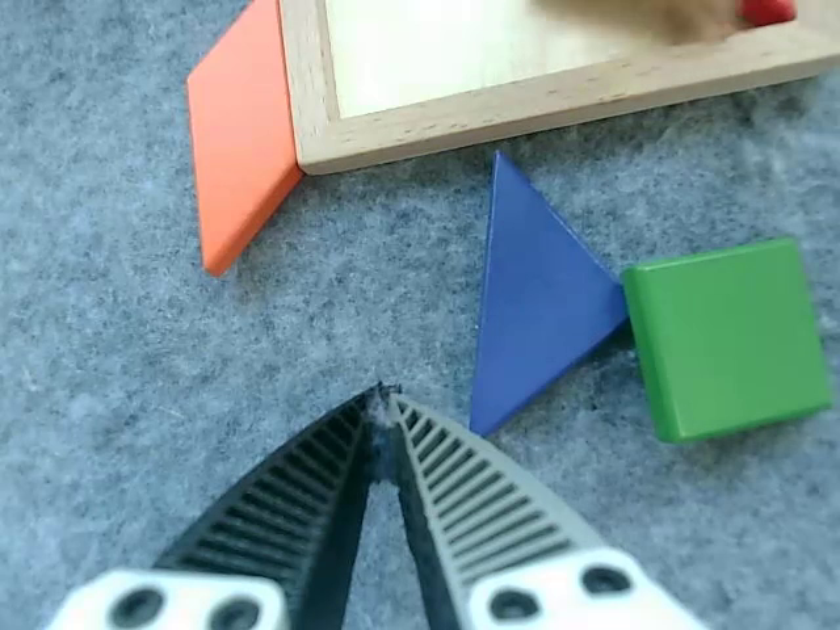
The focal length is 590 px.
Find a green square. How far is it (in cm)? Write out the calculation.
Pixel: (729, 334)
Opposite edges: (639, 359), (817, 319)
Size in the image = √((817 - 639)² + (359 - 319)²) = 182 px
True size ≈ 3.5 cm
Distance = focal length × true size / size in the image = 590 × 3.5 / 182 = 11.3 cm
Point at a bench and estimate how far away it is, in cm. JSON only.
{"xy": [118, 381], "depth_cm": 15.3}
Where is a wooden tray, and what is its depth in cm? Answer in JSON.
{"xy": [524, 117], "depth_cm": 13.3}
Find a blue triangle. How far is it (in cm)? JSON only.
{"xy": [540, 309], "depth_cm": 12.5}
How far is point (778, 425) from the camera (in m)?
0.123
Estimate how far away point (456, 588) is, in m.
0.076
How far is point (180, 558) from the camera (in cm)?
8.3
